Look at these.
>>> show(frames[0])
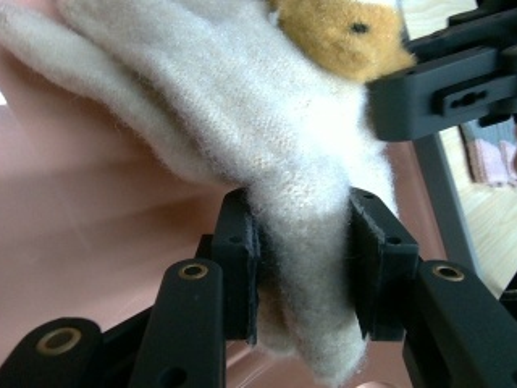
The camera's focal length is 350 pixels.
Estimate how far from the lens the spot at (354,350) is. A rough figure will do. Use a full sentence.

The range from the camera to the spot at (354,350) is 92 mm.

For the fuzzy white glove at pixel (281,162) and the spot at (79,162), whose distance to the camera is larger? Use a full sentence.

Ranking the fuzzy white glove at pixel (281,162) and the spot at (79,162) by depth, the farther comes out as the spot at (79,162).

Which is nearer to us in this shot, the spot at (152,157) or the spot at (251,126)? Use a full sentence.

In the comparison between the spot at (152,157) and the spot at (251,126), the closer to the camera is the spot at (251,126).

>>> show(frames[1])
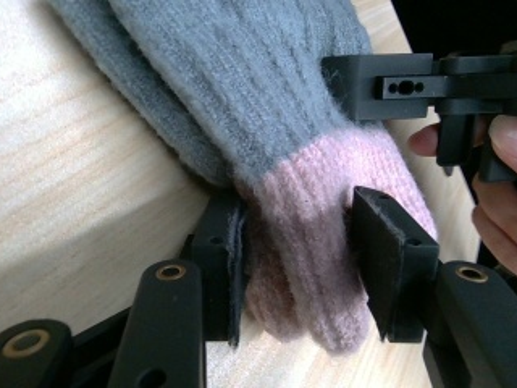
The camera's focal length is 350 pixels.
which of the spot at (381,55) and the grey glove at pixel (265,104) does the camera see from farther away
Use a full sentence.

Between the spot at (381,55) and the grey glove at pixel (265,104), the greater distance from the camera belongs to the spot at (381,55).

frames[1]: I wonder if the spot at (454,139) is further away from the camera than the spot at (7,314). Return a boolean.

true

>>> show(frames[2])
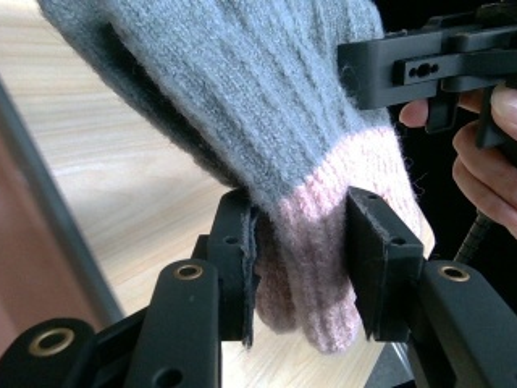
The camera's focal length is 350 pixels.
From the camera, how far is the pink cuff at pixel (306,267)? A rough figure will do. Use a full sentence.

From where the picture was taken, the pink cuff at pixel (306,267) is about 91 mm away.

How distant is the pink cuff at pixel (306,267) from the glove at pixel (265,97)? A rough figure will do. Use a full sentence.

Taking depth into account, the glove at pixel (265,97) and the pink cuff at pixel (306,267) are 45 mm apart.

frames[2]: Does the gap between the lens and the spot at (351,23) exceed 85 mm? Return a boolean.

true

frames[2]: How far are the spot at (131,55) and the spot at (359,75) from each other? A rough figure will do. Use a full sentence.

The spot at (359,75) lies at a distance from the spot at (131,55) of about 83 mm.

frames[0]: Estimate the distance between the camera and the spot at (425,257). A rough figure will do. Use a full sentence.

The camera sees the spot at (425,257) at a depth of 166 mm.

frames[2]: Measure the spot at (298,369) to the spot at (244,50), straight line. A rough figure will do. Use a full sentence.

The segment joining the spot at (298,369) and the spot at (244,50) has a length of 253 mm.

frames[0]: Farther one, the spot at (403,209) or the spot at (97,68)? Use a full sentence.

Comparing how far the spot at (403,209) and the spot at (97,68) are from the camera, the farther is the spot at (403,209).

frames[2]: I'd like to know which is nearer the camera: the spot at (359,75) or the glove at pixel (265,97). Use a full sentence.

Checking the spot at (359,75) against the glove at pixel (265,97), the one with less depth is the glove at pixel (265,97).

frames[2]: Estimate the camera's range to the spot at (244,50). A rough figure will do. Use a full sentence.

The distance between the camera and the spot at (244,50) comes out to 87 mm.

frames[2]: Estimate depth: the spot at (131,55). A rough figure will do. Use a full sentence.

The spot at (131,55) appears at a camera distance of 78 mm.

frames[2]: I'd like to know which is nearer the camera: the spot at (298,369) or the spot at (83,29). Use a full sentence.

Of the spot at (298,369) and the spot at (83,29), the lower depth value goes to the spot at (83,29).

